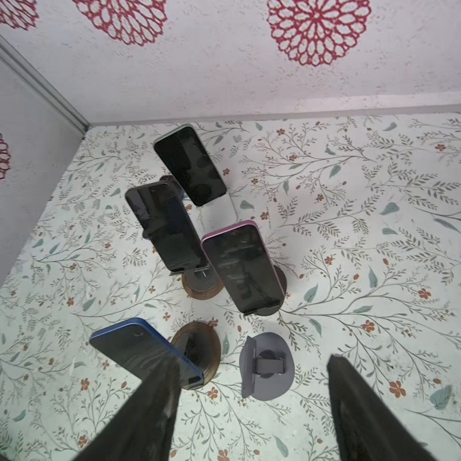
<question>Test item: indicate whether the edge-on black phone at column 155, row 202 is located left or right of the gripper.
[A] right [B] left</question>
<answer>[B] left</answer>
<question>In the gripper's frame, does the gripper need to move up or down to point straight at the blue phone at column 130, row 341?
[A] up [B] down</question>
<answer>[B] down</answer>
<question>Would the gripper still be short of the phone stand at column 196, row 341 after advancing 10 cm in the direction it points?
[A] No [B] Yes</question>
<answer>[B] Yes</answer>
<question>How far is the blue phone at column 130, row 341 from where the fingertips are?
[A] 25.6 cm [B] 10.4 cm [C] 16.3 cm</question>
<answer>[A] 25.6 cm</answer>
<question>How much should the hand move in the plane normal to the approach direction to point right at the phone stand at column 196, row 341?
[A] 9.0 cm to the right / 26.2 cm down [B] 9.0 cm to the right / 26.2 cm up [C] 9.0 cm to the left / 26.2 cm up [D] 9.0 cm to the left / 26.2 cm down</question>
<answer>[D] 9.0 cm to the left / 26.2 cm down</answer>
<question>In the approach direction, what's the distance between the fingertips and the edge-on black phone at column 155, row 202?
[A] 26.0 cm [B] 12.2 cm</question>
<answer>[A] 26.0 cm</answer>
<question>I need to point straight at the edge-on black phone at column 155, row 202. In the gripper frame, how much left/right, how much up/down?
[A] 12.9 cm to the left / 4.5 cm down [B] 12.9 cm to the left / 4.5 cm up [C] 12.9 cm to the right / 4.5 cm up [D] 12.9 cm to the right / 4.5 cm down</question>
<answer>[A] 12.9 cm to the left / 4.5 cm down</answer>
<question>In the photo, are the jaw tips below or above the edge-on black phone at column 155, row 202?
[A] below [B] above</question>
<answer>[A] below</answer>
